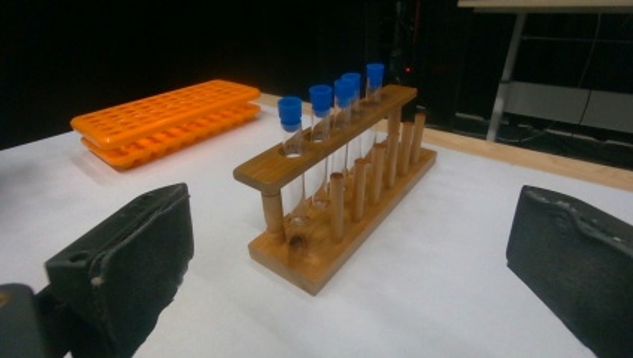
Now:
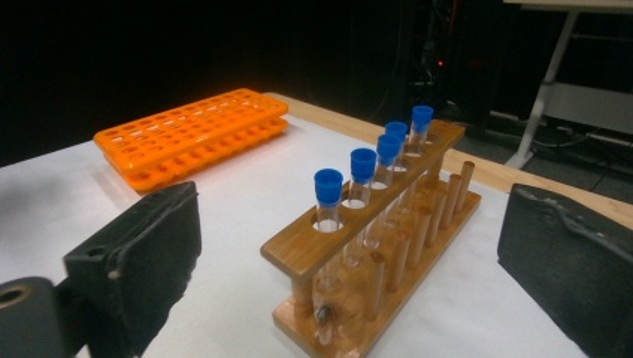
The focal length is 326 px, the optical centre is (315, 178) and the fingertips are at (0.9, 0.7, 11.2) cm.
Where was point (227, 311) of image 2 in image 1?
[206, 251]
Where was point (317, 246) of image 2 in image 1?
[283, 166]
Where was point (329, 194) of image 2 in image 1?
[290, 115]
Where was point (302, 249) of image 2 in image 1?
[270, 168]
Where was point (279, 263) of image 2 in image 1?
[250, 178]
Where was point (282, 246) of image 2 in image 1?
[253, 167]
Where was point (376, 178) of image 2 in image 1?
[336, 120]
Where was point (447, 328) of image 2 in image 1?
[408, 250]
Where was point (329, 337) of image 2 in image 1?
[299, 257]
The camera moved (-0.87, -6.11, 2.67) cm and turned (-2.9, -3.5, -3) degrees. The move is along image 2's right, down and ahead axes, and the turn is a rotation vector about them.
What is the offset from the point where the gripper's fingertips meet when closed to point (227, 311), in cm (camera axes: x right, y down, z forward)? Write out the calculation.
Same point in image 1: (206, 251)
Lens distortion: small
Without the rotation = (206, 251) rotated by (2.9, 3.5, 3) degrees = (226, 228)
Disparity in y = 228 - 311 = -83 px
Pixels from centre = 228 - 178 = 50 px
Depth = (focal length * move down - pixels from centre * move ahead) / disparity = (326 * (-6.11) - 50 * 2.67) / (-83) = (-1991.86 - 133.5) / (-83) = -2125.36 / (-83) = 25.6 cm
Right of the camera = (x - centre x) * depth / focal length = (227 - 315) * 25.6 / 326 = -6.9 cm
Down from the camera = (y - centre y) * depth / focal length = (311 - 178) * 25.6 / 326 = 10.4 cm
Offset = (right, down, depth) - fingertips = (-6.9, 10.4, 25.6) - (0.9, 0.7, 11.2) = (-7.8, 9.7, 14.4) cm
If I closed now, would that point be between the fingertips? no
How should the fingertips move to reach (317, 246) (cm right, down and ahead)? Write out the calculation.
Same point in image 1: (283, 166)
Lens distortion: small
Without the rotation = (283, 166) rotated by (2.9, 3.5, 3) degrees = (304, 148)
Disparity in y = 148 - 246 = -98 px
Pixels from centre = 148 - 178 = -30 px
Depth = (focal length * move down - pixels from centre * move ahead) / disparity = (326 * (-6.11) - (-30) * 2.67) / (-98) = (-1991.86 - (-80.1)) / (-98) = -1911.76 / (-98) = 19.5 cm
Right of the camera = (x - centre x) * depth / focal length = (317 - 315) * 19.5 / 326 = 0.1 cm
Down from the camera = (y - centre y) * depth / focal length = (246 - 178) * 19.5 / 326 = 4.1 cm
Offset = (right, down, depth) - fingertips = (0.1, 4.1, 19.5) - (0.9, 0.7, 11.2) = (-0.8, 3.4, 8.3) cm
If I closed now, would that point be between the fingertips? no
